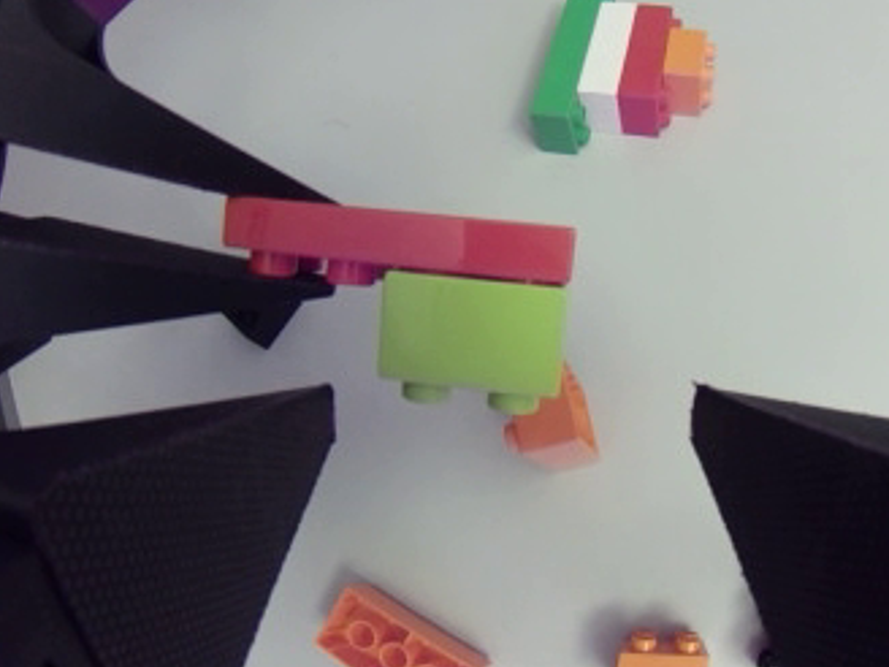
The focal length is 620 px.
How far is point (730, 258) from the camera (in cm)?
26.1
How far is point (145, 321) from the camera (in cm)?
9.5
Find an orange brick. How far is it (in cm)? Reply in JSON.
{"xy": [378, 638], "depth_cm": 20.1}
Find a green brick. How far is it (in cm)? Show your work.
Pixel: (470, 329)
Edge pixels: (380, 334), (558, 352)
Span in pixels = √((558 − 380)² + (352 − 334)²) = 179 px
Physical span ≈ 3.0 cm
Depth = focal length × physical span / span in pixels = 620 × 3.0 / 179 = 10.4 cm
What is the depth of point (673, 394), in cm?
24.1
